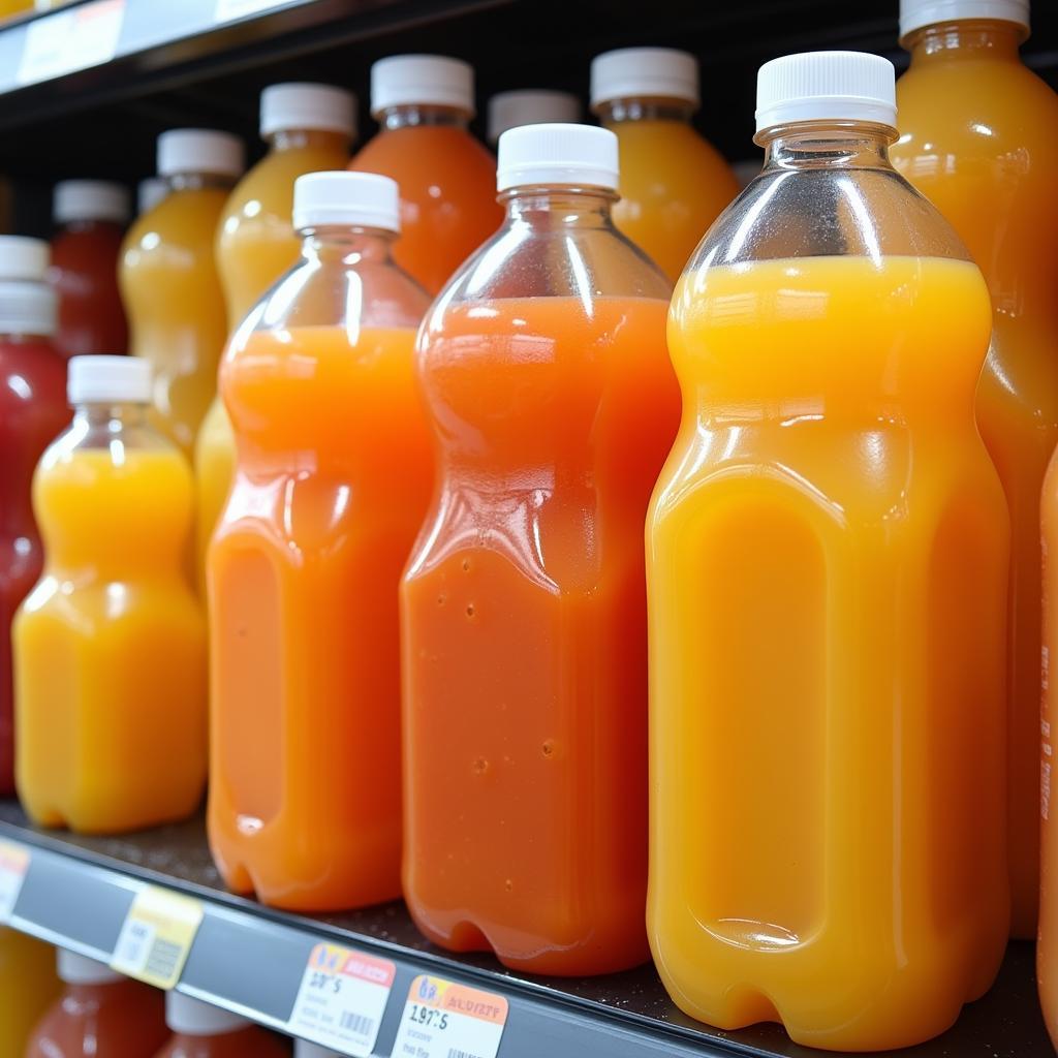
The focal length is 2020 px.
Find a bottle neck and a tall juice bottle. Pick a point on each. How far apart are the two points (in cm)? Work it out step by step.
Bottle neck: at (827, 146), depth ≈ 58.0 cm
Tall juice bottle: at (826, 592), depth ≈ 55.3 cm
Offset in the image plane ≈ 12.8 cm
Depth offset = 58.0 - 55.3 = 2.7 cm
Straight-line distance = sqrt(offset in the image plane^2 + depth offset^2) = sqrt(12.8^2 + 2.7^2) = 13.1 cm
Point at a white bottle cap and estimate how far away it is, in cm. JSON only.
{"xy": [827, 89], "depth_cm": 55.9}
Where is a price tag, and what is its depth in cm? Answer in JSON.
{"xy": [157, 936], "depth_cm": 69.7}
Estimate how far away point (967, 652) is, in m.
0.57
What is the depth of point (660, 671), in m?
0.58
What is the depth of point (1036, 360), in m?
0.62
